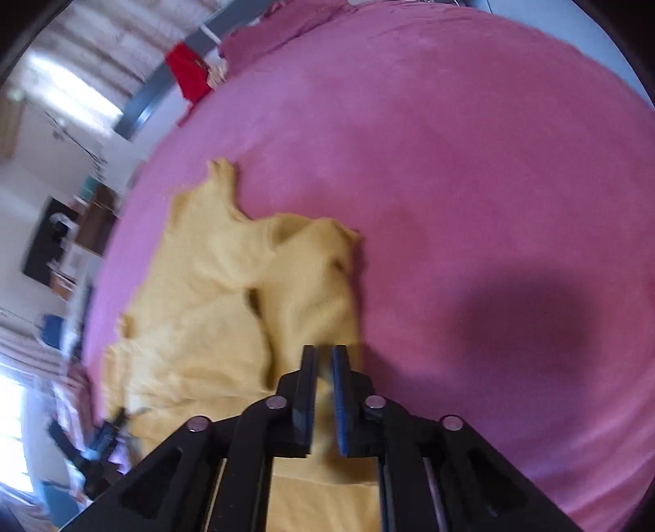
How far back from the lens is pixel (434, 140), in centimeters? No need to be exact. About 17 centimeters.
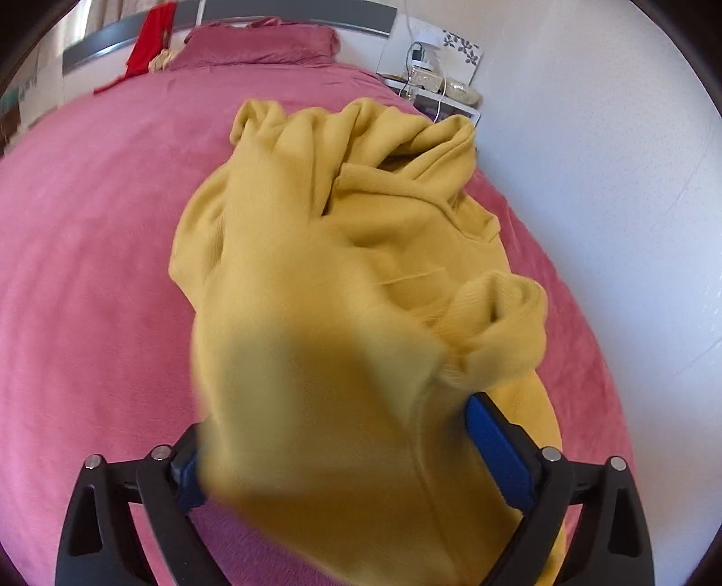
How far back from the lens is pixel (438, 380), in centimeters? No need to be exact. About 10 centimeters.
